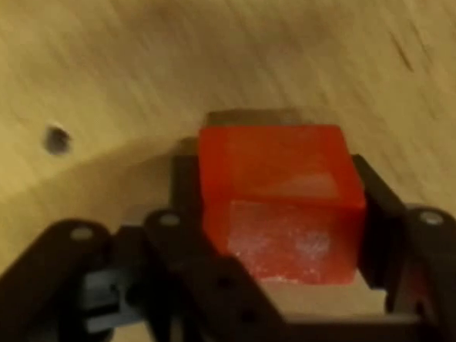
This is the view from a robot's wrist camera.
Prompt: Measure the width of the orange block from the image. Round it.
Response: 4 centimeters

